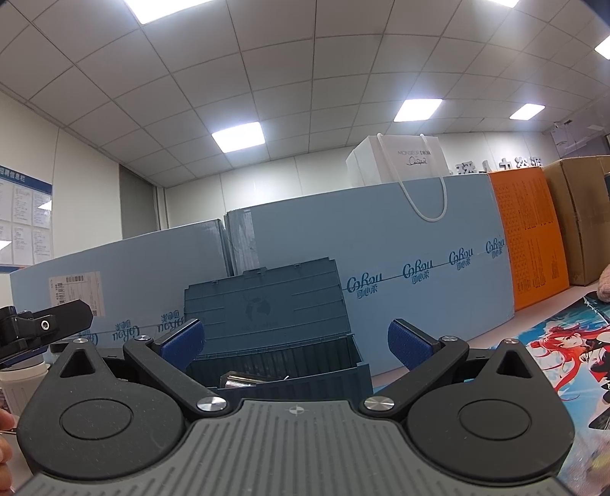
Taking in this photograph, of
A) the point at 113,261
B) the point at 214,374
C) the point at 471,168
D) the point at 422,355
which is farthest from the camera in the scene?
the point at 471,168

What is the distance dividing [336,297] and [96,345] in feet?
1.27

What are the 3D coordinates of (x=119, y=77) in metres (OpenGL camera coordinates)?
(-1.382, 1.393, -1.612)

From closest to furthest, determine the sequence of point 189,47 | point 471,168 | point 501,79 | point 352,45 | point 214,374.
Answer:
1. point 214,374
2. point 189,47
3. point 352,45
4. point 501,79
5. point 471,168

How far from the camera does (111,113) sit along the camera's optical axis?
6.594 ft

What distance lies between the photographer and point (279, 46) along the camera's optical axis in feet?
6.00

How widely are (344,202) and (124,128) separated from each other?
2901mm

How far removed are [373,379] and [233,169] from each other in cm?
426.6

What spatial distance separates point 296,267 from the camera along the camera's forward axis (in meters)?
0.35

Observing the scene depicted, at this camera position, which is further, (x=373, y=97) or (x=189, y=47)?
(x=373, y=97)

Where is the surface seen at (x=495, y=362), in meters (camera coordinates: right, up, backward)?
(0.062, -0.033, -0.067)

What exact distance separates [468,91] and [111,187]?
453.1 cm

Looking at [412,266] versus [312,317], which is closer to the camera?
[312,317]

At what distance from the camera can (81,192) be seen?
221.5cm

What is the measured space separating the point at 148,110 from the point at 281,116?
57.97 inches

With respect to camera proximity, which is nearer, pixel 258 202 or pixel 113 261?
pixel 113 261

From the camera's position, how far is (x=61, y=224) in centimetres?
187.1

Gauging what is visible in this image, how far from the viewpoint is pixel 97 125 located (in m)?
2.08

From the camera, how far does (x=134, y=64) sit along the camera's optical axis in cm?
154.9

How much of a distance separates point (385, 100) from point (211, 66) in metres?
2.05

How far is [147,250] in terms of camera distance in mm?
390

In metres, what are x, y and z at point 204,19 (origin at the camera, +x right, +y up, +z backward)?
(-0.601, 1.569, -1.359)

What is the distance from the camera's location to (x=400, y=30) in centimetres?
169.7
